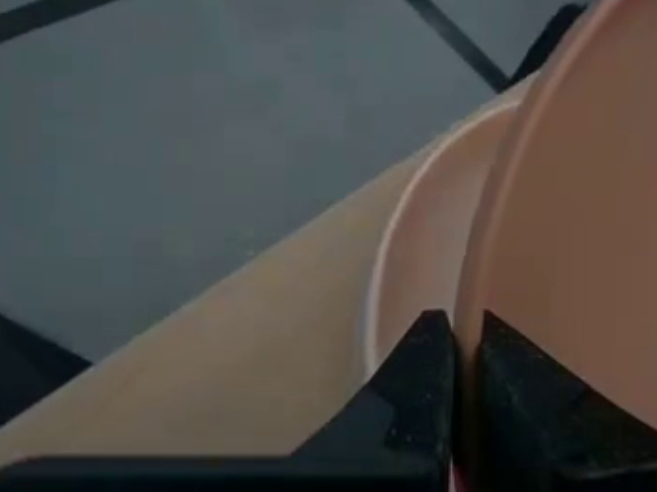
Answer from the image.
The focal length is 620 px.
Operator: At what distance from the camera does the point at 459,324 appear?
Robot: About 95mm
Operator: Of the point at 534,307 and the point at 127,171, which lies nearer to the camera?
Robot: The point at 534,307
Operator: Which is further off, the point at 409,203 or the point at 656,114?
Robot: The point at 409,203
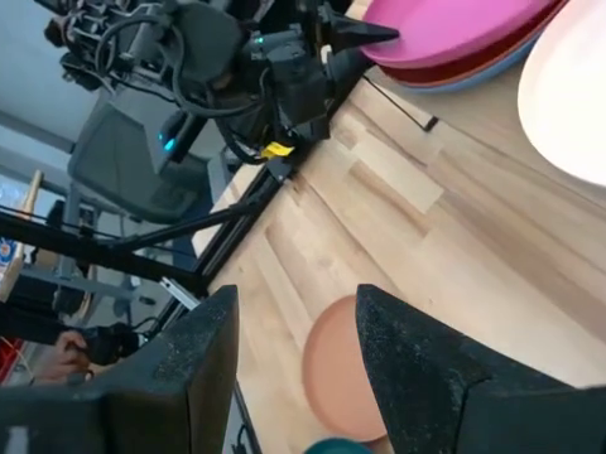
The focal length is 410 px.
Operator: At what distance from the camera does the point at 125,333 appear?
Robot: About 870mm
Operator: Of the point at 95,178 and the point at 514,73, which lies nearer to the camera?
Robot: The point at 514,73
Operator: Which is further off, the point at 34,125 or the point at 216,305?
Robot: The point at 34,125
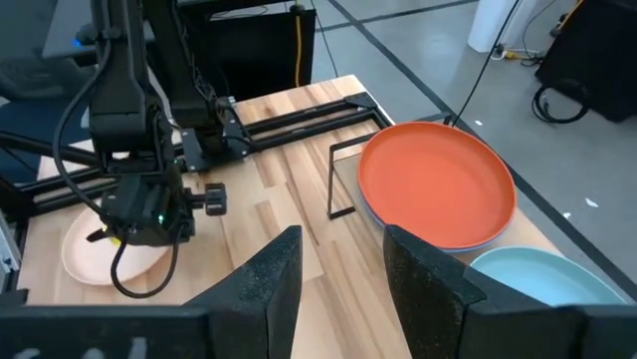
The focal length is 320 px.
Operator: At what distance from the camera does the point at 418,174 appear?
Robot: About 438mm
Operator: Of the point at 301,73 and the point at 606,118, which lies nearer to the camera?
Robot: The point at 301,73
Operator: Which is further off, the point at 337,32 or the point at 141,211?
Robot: The point at 337,32
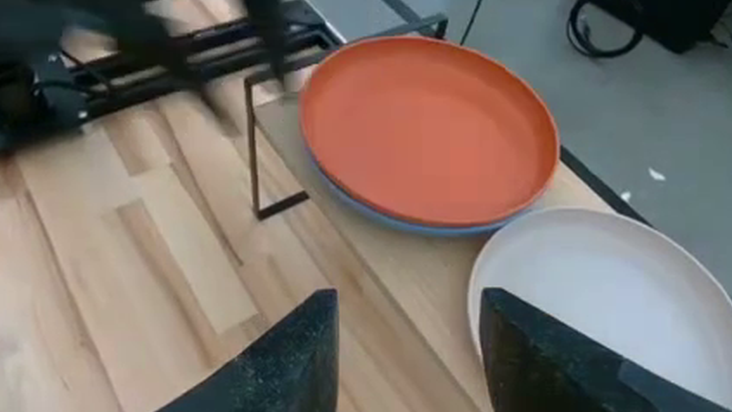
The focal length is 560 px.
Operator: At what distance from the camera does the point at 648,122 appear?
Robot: About 2074mm
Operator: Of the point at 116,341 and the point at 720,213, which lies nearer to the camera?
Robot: The point at 116,341
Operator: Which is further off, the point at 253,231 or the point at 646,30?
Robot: The point at 646,30
